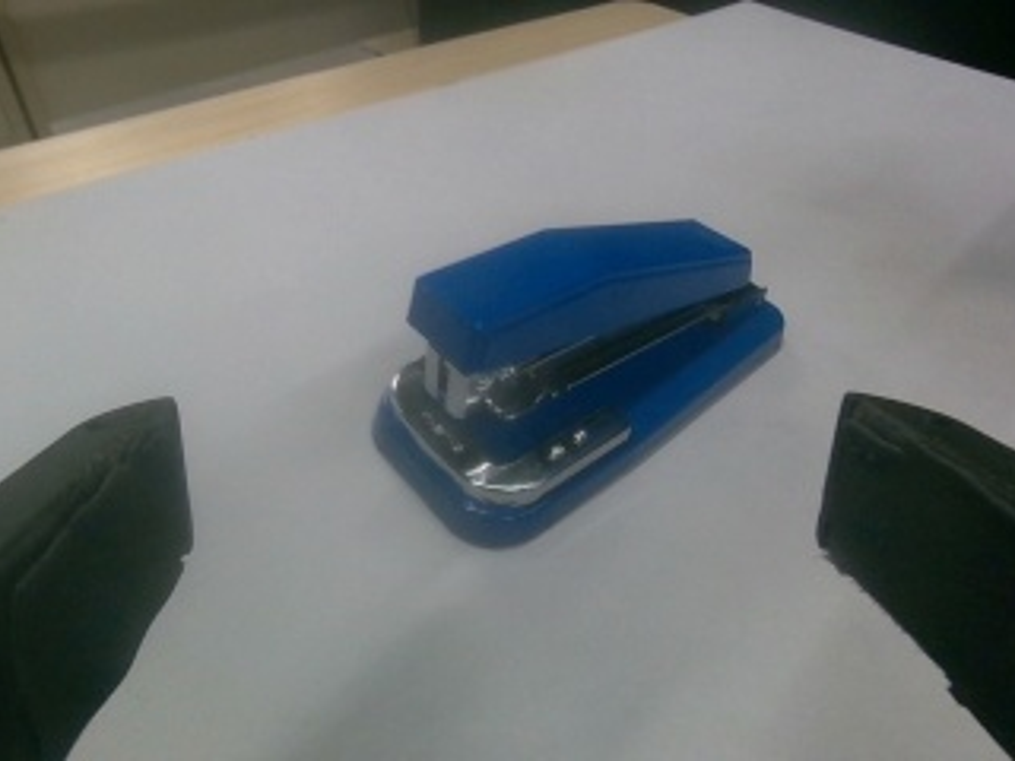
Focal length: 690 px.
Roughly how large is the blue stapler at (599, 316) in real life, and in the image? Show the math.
Physical size: about 11.5 cm
Edge pixels: (396, 466), (713, 233)
Apparent size = sqrt((713 - 396)^2 + (466 - 233)^2) = 393 px
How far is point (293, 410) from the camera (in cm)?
19.9
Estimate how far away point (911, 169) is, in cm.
31.8
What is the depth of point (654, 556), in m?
0.169
